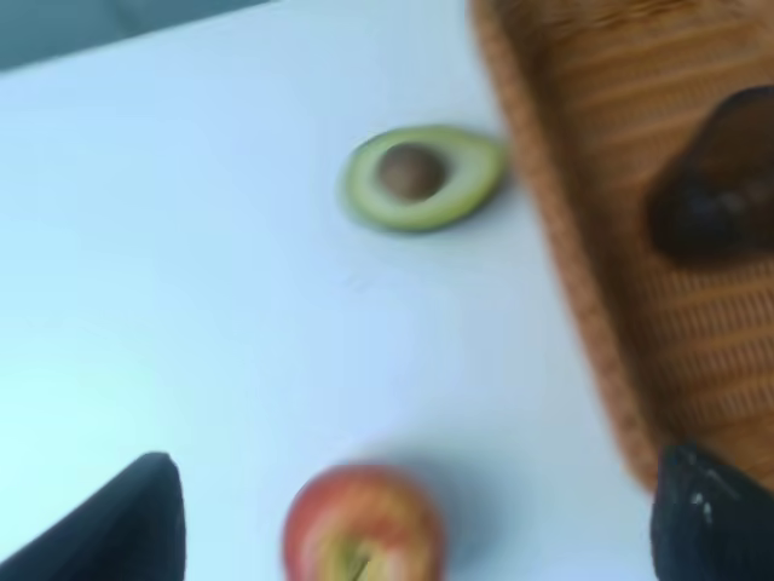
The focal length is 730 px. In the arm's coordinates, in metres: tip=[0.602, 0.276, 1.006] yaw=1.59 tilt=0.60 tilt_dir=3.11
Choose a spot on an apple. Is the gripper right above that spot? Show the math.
Apple: pixel (364, 527)
Where the gripper would land: (384, 452)
Gap right in the picture ≈ -0.010 m
Gap up in the picture ≈ -0.031 m
Picture right, in the arm's axes = (cos(yaw), sin(yaw)) = (cos(1.59), sin(1.59)) = (-0.019, 1.000)
Picture up, in the arm's axes = (-sin(yaw), cos(yaw)) = (-1.000, -0.019)
Move = gap right * picture right + gap up * picture up = -0.010 * (-0.019, 1.000) + (-0.031) * (-1.000, -0.019) = (0.031, -0.009) m
Goal = tip + move = (0.602, 0.276) + (0.031, -0.009) = (0.633, 0.267) m
Distance to move = sqrt(0.031^2 + (-0.009)^2) = 0.032 m
Lined up (within 0.02 m)? 0.032 >= 0.02, so no
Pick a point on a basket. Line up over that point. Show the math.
Basket: pixel (550, 206)
Where the gripper would land: (384, 452)
Gap right in the picture ≈ 0.079 m
Gap up in the picture ≈ 0.114 m
Picture right, in the arm's axes = (cos(yaw), sin(yaw)) = (cos(1.59), sin(1.59)) = (-0.019, 1.000)
Picture up, in the arm's axes = (-sin(yaw), cos(yaw)) = (-1.000, -0.019)
Move = gap right * picture right + gap up * picture up = 0.079 * (-0.019, 1.000) + 0.114 * (-1.000, -0.019) = (-0.116, 0.077) m
Goal = tip + move = (0.602, 0.276) + (-0.116, 0.077) = (0.486, 0.353) m
Distance to move = sqrt((-0.116)^2 + 0.077^2) = 0.139 m
Lined up already (within 0.02 m)? 0.139 >= 0.02, so no
